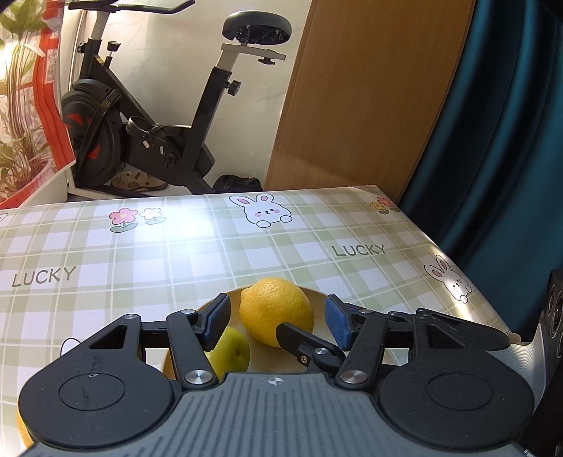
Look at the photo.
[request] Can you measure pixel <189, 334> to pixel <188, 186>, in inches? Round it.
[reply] Approximately 38 in.
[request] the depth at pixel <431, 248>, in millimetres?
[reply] I'd estimate 400 mm.
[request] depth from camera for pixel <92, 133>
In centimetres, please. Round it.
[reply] 79 cm, roughly.
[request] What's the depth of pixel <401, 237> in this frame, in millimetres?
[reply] Pixel <401, 237> sits about 405 mm away.
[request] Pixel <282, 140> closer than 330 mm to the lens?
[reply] No.
